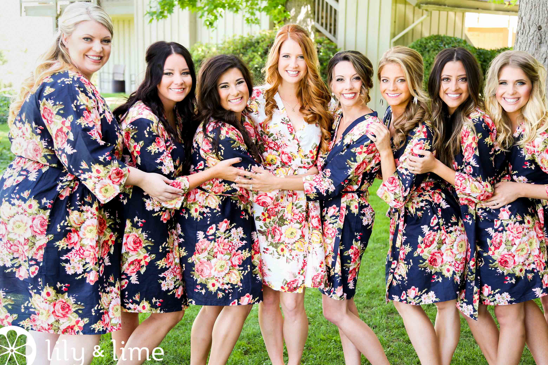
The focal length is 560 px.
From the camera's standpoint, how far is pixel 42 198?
2.75 metres

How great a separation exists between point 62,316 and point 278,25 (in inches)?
346

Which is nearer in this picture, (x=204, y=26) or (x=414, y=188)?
(x=414, y=188)

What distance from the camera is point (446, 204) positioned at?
10.4 feet

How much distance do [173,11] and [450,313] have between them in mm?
7972

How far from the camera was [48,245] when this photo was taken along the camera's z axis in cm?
276

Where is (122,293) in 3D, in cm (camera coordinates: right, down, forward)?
(-81, 60, 305)

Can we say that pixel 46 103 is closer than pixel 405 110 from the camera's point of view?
Yes

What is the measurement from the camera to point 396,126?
328 cm

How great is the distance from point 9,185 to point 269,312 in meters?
1.68

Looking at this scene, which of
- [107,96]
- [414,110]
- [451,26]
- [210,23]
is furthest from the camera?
[107,96]

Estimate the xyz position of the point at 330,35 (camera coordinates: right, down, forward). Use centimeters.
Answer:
(127, -328, 1243)

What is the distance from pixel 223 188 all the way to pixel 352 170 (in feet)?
2.46

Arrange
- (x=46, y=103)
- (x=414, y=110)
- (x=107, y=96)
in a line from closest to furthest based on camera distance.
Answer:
(x=46, y=103) < (x=414, y=110) < (x=107, y=96)

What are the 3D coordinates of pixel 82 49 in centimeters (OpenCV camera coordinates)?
(-99, -69, 291)

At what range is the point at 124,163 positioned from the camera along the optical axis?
293cm

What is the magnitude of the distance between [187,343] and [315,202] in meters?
1.63

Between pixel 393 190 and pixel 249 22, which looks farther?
pixel 249 22

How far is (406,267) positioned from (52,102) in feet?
6.77

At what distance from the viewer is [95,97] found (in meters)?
2.81

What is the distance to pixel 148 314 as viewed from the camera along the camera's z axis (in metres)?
4.76

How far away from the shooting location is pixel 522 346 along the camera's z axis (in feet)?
10.4

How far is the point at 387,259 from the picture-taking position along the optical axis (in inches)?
133
